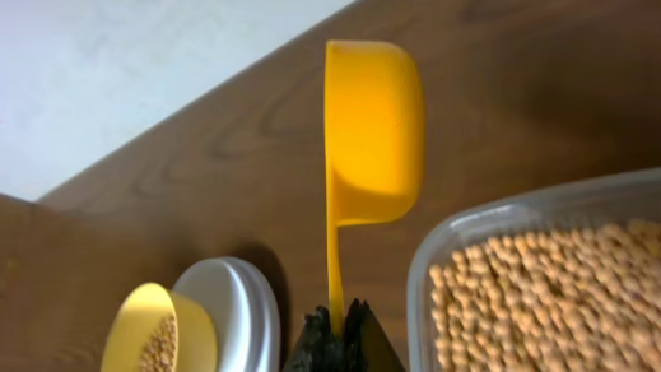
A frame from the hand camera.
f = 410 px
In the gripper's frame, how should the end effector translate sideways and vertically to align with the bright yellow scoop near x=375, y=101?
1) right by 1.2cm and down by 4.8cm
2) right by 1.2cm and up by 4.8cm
2)
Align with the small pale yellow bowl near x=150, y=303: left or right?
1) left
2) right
1)
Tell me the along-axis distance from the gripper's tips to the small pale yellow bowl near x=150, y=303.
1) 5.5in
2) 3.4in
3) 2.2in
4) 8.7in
4)
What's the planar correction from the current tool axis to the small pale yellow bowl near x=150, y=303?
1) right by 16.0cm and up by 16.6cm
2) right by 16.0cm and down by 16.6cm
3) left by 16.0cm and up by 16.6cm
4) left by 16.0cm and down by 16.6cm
4)
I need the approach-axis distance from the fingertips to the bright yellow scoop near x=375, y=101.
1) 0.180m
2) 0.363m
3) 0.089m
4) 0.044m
4)
